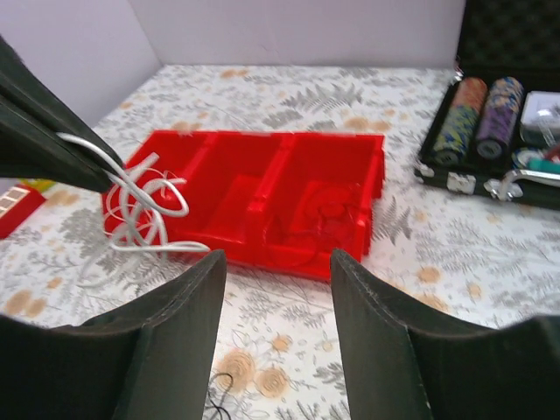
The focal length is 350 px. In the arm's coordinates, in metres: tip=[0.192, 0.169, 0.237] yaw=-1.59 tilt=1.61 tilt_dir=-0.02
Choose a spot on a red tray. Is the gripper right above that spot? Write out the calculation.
Red tray: pixel (324, 166)
Going straight down, the gripper lands at: (340, 396)
Gap right in the picture ~ 0.012 m (as if seen from straight overhead; perspective puts the point's pixel left of the landing spot)
Gap up in the picture ~ 0.278 m
Picture right, in the arm's axes = (cos(yaw), sin(yaw)) = (cos(-1.59), sin(-1.59)) = (-0.019, -1.000)
Picture up, in the arm's axes = (-sin(yaw), cos(yaw)) = (1.000, -0.019)
Move = gap right * picture right + gap up * picture up = 0.012 * (-0.019, -1.000) + 0.278 * (1.000, -0.019) = (0.278, -0.017) m
Target = tip + move = (0.192, 0.169) + (0.278, -0.017) = (0.470, 0.152) m
Distance to move = sqrt(0.278**2 + (-0.017)**2) = 0.279 m
Lined up (within 0.02 m)? 0.279 >= 0.02, so no
